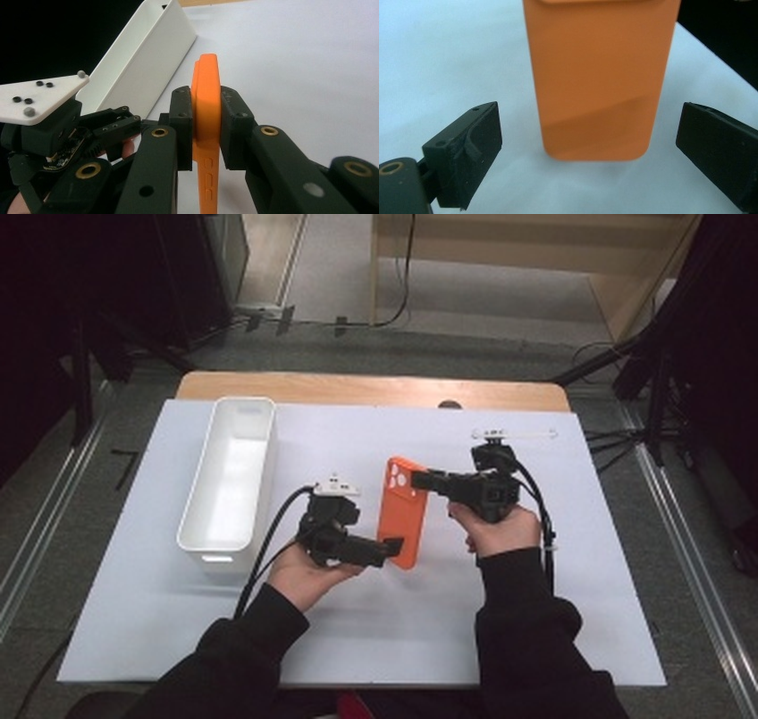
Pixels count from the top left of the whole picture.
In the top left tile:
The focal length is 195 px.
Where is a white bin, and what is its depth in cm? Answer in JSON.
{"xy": [144, 58], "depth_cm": 32.0}
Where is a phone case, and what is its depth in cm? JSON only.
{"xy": [205, 89], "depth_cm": 9.1}
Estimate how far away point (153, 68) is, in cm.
33.9
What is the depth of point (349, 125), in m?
0.19
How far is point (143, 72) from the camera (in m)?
0.33
